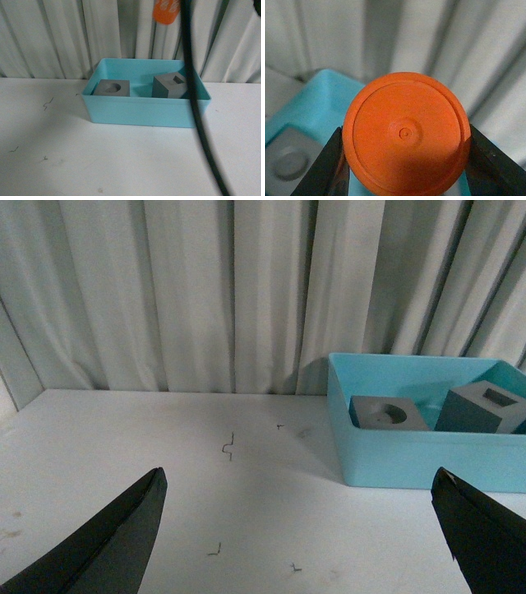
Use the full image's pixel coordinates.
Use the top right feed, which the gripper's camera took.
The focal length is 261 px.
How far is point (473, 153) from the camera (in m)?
0.083
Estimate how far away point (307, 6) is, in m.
0.404
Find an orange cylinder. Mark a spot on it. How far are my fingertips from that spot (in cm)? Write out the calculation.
Where the fingertips would meet: pixel (392, 131), depth ≈ 10.0 cm
Orange cylinder: pixel (406, 122), depth ≈ 9.0 cm
Forward = object depth - fingertip depth = 9.0 - 10.0 = -1.0 cm
Right of the fingertips ≈ 0.4 cm
Down from the fingertips ≈ -0.5 cm
Distance = √(forward² + right² + down²) = √((-1.0)² + 0.4² + (-0.5)²) = 1.2 cm
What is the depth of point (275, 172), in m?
0.334
